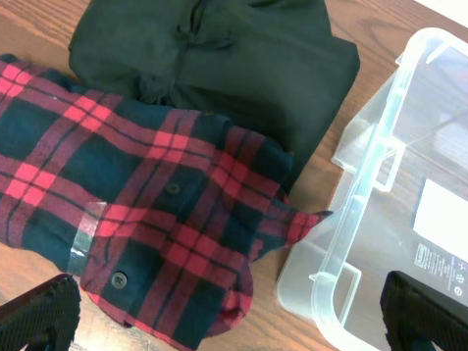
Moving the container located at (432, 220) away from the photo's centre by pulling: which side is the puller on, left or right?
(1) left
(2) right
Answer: (2) right
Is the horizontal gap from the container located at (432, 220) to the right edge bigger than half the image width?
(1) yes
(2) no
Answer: (2) no
